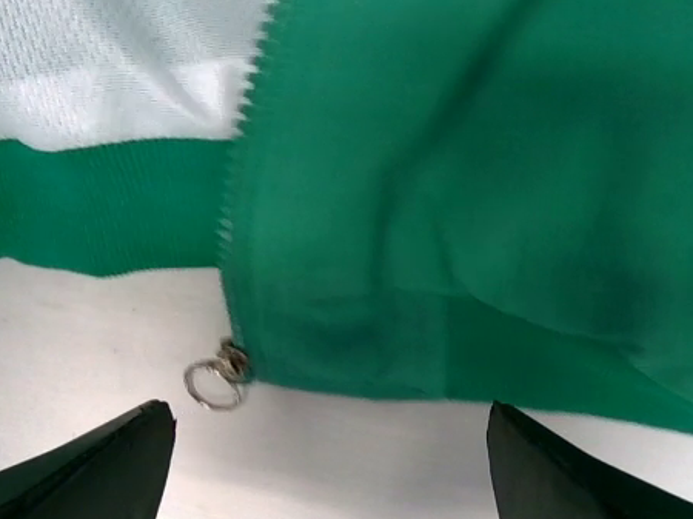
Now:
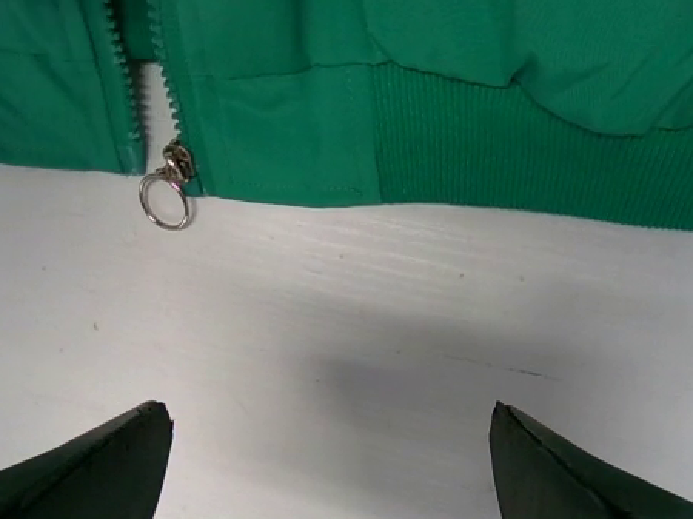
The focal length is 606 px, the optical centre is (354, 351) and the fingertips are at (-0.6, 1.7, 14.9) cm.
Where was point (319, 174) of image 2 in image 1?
[383, 374]
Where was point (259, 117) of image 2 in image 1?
[325, 325]
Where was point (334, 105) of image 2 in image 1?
[407, 323]
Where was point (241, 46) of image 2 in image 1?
[314, 273]
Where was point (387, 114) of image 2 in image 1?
[462, 336]
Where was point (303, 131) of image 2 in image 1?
[370, 341]
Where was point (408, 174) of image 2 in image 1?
[477, 382]
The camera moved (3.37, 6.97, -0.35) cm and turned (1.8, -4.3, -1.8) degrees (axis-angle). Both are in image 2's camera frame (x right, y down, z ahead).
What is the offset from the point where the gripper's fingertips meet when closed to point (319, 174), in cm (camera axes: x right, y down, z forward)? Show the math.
Match in image 1: (383, 374)
Lens distortion: small
Without the rotation = (383, 374) rotated by (-1.8, 4.3, 1.8) degrees = (428, 395)
Parallax in y = 395 - 174 = 221 px
Pixels from centre = 395 - 351 = 44 px
Depth = (focal length · move down - pixels from centre · move ahead) / parallax = (606 · 6.97 - 44 · (-0.35)) / 221 = (4223.82 - (-15.4)) / 221 = 4239.22 / 221 = 19.2 cm
Right of the camera = (x - centre x) · depth / focal length = (319 - 354) · 19.2 / 606 = -1.1 cm
Down from the camera = (y - centre y) · depth / focal length = (174 - 351) · 19.2 / 606 = -5.6 cm
From the fingertips = (right, down, depth) - fingertips = (-1.1, -5.6, 19.2) - (-0.6, 1.7, 14.9) = (-0.5, -7.3, 4.3) cm
Between the fingers? no
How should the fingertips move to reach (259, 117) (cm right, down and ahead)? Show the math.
Match in image 1: (325, 325)
Lens distortion: small
Without the rotation = (325, 325) rotated by (-1.8, 4.3, 1.8) degrees = (371, 344)
Parallax in y = 344 - 117 = 227 px
Pixels from centre = 344 - 351 = -7 px
Depth = (focal length · move down - pixels from centre · move ahead) / parallax = (606 · 6.97 - (-7) · (-0.35)) / 227 = (4223.82 - 2.45) / 227 = 4221.37 / 227 = 18.6 cm
Right of the camera = (x - centre x) · depth / focal length = (259 - 354) · 18.6 / 606 = -2.9 cm
Down from the camera = (y - centre y) · depth / focal length = (117 - 351) · 18.6 / 606 = -7.2 cm
From the fingertips = (right, down, depth) - fingertips = (-2.9, -7.2, 18.6) - (-0.6, 1.7, 14.9) = (-2.3, -8.9, 3.7) cm
Between the fingers? no
